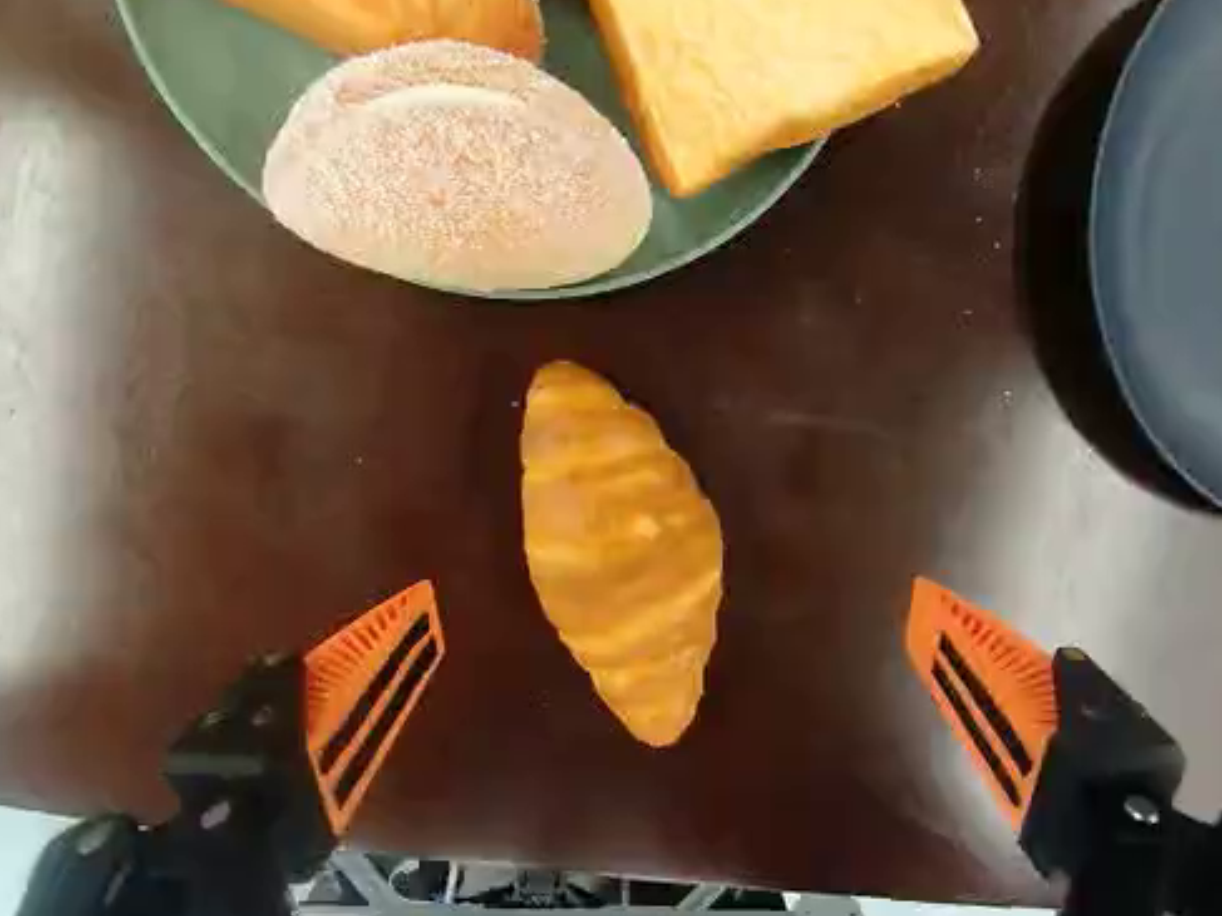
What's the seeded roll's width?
~6.4 cm.
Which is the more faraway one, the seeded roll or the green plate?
The green plate.
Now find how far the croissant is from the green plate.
~12.2 cm.
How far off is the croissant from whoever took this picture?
~19.5 cm.
